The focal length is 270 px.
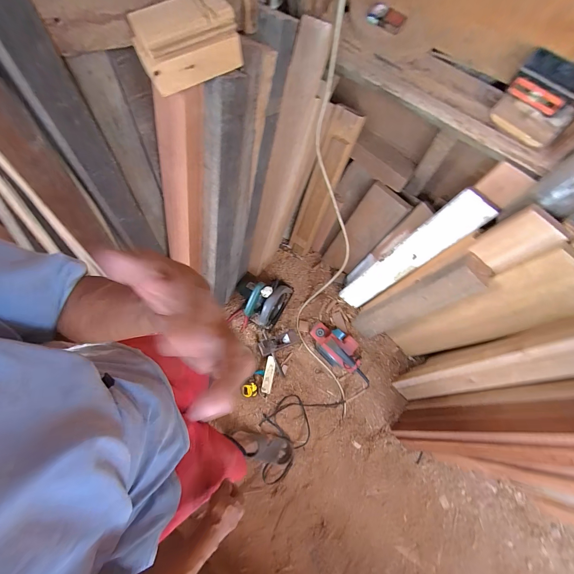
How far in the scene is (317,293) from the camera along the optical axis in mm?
1300

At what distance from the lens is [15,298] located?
0.270 m

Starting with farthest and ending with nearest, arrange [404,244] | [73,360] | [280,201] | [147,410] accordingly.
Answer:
[280,201], [404,244], [147,410], [73,360]

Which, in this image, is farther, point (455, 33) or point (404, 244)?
point (404, 244)

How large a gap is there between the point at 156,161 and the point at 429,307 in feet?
3.109

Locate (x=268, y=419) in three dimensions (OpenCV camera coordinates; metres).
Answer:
(-0.080, 0.565, 1.149)

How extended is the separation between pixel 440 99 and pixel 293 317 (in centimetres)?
92.6

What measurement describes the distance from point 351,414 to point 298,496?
1.282ft

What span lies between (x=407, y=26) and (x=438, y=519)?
65.09 inches

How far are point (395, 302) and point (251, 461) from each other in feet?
2.877

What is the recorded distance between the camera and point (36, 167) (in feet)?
1.907

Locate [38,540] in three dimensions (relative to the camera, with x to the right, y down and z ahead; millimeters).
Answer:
(-191, 194, 207)

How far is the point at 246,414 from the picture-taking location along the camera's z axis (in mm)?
1167

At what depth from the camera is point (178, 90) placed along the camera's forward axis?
1.736 feet

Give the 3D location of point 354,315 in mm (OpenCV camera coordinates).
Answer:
(319, 134, 1271)

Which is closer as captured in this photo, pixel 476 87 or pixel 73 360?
pixel 73 360

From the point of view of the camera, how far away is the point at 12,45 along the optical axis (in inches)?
16.41

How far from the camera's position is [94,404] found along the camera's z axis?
32.3cm

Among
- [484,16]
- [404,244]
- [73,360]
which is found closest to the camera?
[73,360]

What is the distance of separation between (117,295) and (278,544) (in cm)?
126.9

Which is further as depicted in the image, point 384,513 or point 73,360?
point 384,513

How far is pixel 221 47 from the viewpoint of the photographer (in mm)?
495

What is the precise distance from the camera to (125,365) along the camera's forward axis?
52.0 cm
